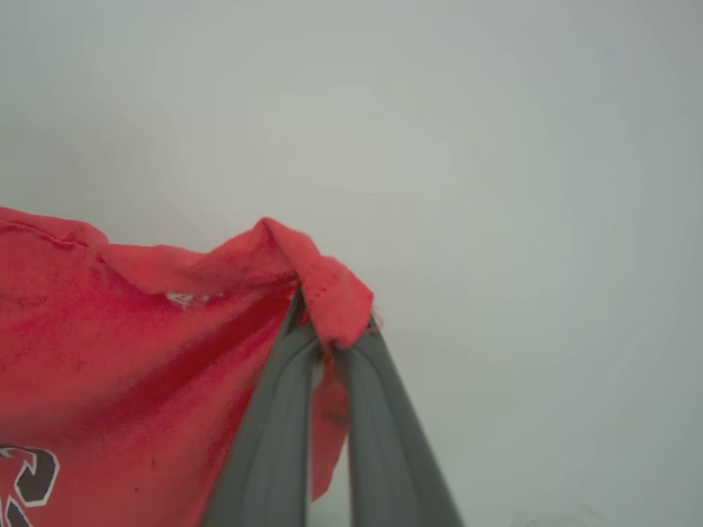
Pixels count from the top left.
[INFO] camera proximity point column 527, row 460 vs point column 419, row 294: Point column 419, row 294.
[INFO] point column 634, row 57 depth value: 33.8 cm.
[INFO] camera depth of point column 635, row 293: 32.4 cm.
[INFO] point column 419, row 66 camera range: 35.0 cm.
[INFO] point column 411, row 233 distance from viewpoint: 31.8 cm.
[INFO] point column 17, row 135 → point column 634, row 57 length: 60.8 cm.
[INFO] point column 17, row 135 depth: 33.3 cm.
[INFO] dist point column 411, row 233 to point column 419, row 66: 16.9 cm.
